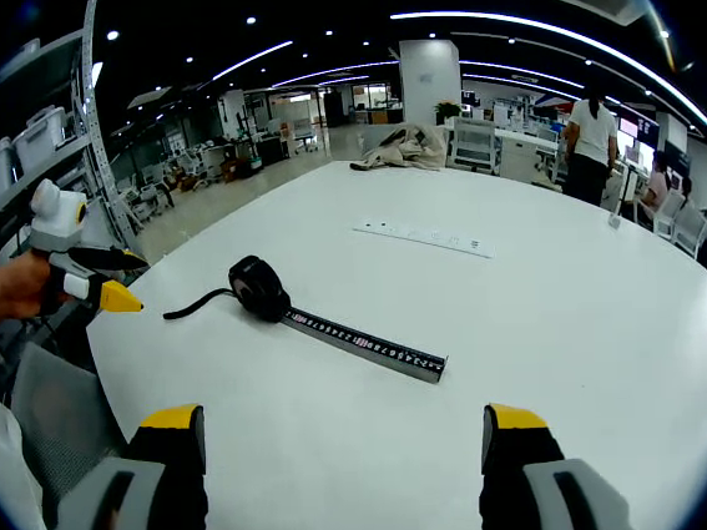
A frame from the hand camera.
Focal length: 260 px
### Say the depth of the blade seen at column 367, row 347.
30.0 centimetres

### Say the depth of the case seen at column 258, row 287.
33.5 centimetres

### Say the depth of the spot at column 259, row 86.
509.1 centimetres

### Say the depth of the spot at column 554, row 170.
230.7 centimetres

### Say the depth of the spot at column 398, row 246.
50.0 centimetres

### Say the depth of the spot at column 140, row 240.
289.8 centimetres

